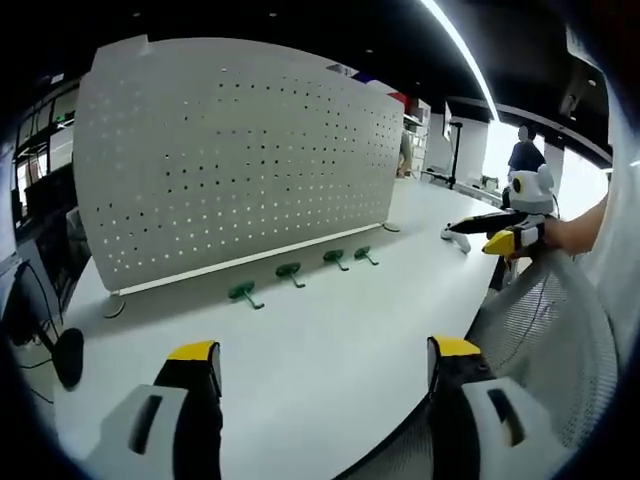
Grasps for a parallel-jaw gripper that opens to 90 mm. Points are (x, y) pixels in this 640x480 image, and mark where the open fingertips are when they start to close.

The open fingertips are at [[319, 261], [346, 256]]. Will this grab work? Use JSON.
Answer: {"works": true}

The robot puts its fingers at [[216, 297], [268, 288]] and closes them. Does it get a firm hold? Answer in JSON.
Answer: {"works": true}

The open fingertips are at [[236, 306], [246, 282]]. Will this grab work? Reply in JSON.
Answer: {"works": true}

